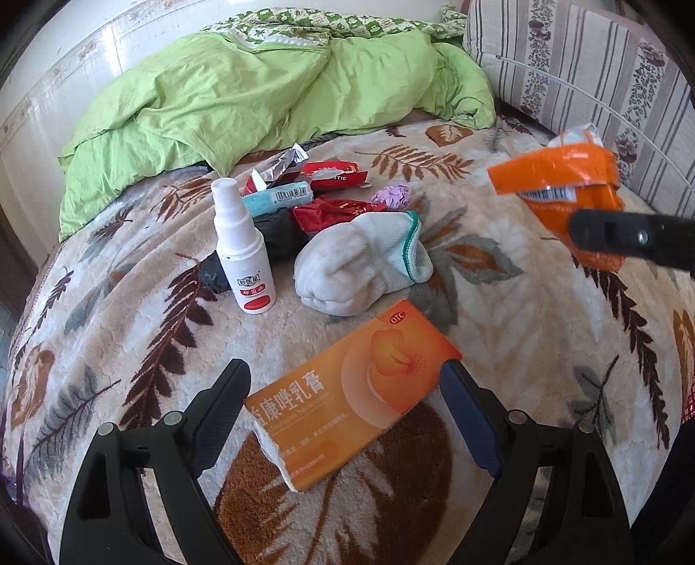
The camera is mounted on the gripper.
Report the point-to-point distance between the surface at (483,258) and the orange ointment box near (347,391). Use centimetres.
15.4 centimetres

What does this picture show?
A gripper reaches toward a box on a leaf-patterned bed cover, with a spray bottle, wrappers, a bundled white cloth item and a rumpled duvet behind it.

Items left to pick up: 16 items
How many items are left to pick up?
There are 16 items left to pick up.

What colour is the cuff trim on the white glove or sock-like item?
Green

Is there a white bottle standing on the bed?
Yes, a white bottle is standing on the bed.

